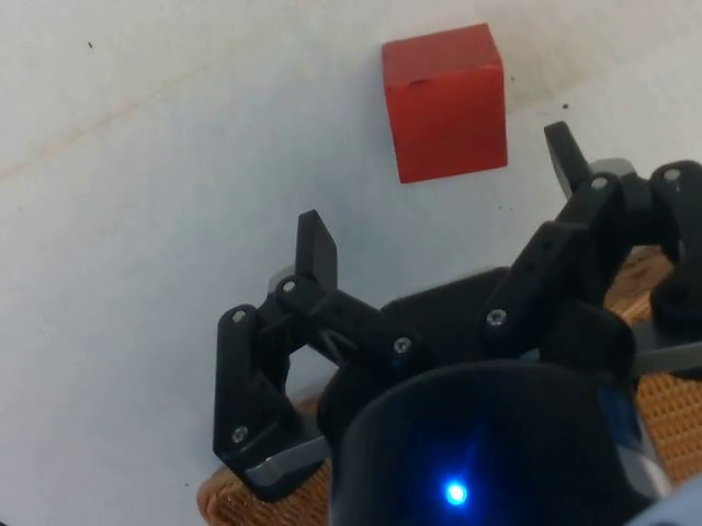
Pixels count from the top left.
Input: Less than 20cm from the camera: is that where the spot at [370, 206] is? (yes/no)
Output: no
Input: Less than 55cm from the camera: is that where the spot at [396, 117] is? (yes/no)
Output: yes
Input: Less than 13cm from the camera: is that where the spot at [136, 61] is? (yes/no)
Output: no
